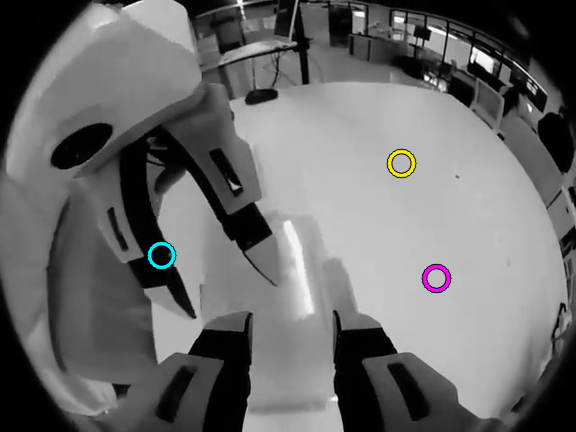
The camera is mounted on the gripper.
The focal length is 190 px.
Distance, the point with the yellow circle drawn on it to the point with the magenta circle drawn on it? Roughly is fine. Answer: approx. 21 cm
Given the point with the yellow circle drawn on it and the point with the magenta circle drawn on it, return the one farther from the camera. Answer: the point with the yellow circle drawn on it
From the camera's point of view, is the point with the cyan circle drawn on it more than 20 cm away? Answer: no
